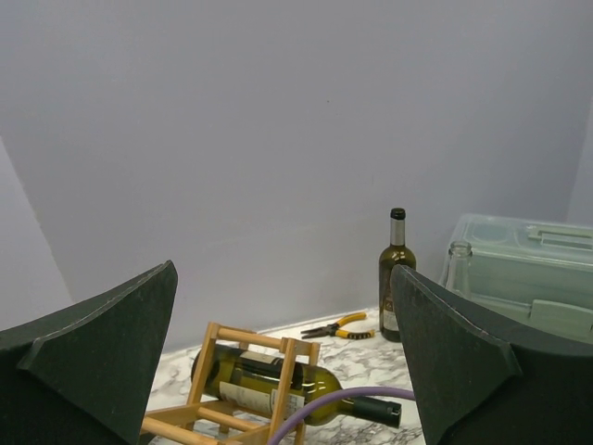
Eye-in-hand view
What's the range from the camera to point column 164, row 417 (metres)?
Estimated at 0.409 metres.
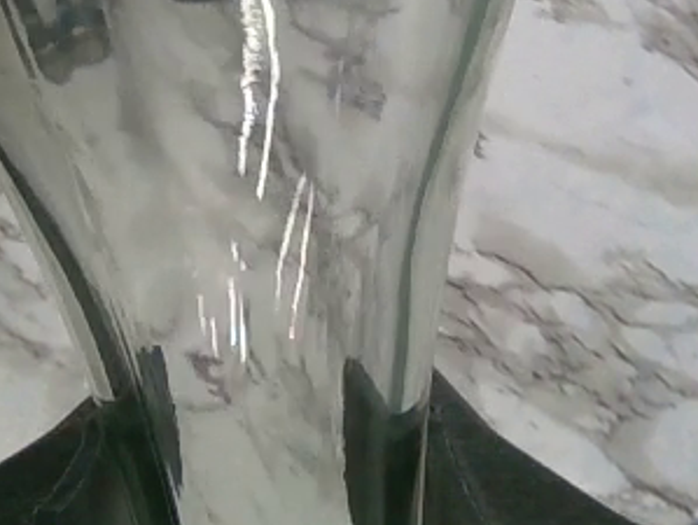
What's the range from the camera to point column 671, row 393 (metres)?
Estimated at 0.418 metres.
